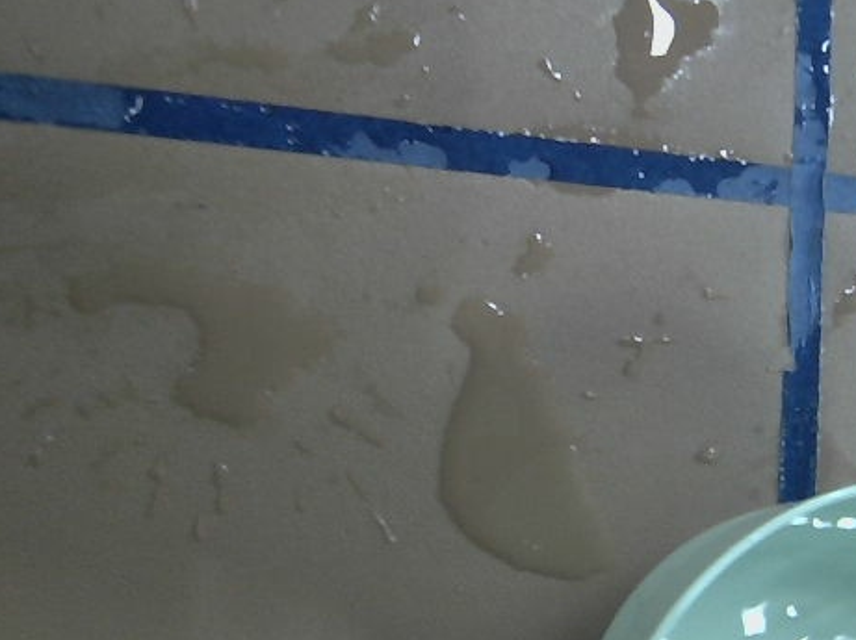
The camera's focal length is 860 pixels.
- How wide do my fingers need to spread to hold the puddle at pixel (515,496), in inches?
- 1.1in
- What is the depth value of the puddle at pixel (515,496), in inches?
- 7.8in
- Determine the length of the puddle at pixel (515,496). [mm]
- 63mm
